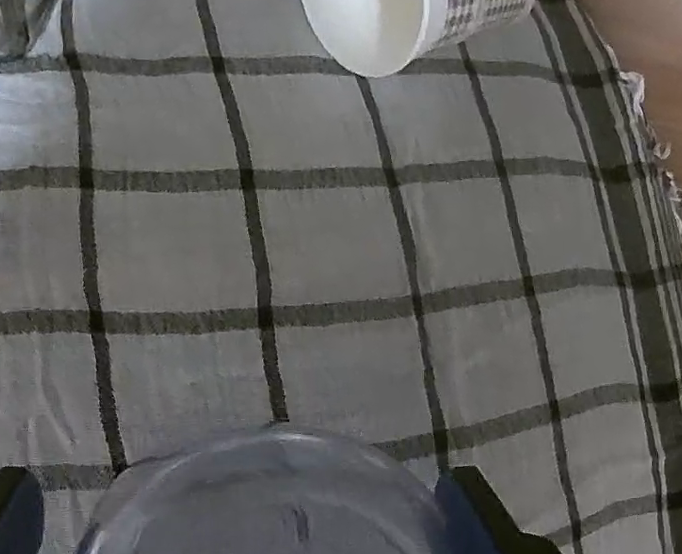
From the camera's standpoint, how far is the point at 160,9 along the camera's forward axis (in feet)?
0.771

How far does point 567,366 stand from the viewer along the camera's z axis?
0.256 metres

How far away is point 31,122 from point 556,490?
257mm

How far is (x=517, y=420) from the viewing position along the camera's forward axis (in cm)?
24.1

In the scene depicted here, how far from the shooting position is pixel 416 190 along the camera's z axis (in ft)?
0.825

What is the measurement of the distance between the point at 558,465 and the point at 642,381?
0.068 metres

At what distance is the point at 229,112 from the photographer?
233 millimetres

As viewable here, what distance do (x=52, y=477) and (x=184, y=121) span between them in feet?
0.456

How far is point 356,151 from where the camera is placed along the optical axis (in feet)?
0.810

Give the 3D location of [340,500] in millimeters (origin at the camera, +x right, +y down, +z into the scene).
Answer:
(1, 35, 93)

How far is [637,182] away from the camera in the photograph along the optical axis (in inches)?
11.82

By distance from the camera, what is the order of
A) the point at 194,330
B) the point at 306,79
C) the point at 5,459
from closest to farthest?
1. the point at 5,459
2. the point at 194,330
3. the point at 306,79

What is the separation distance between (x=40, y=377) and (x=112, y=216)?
2.45 inches

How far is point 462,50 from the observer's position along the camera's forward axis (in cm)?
28.4

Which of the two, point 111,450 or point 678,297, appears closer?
point 111,450

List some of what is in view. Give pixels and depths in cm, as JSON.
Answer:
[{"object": "checked cloth", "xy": [246, 236], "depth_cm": 22.1}]

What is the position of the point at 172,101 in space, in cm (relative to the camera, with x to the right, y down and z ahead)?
(-6.3, -6.9, 22.6)

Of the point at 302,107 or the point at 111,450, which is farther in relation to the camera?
the point at 302,107
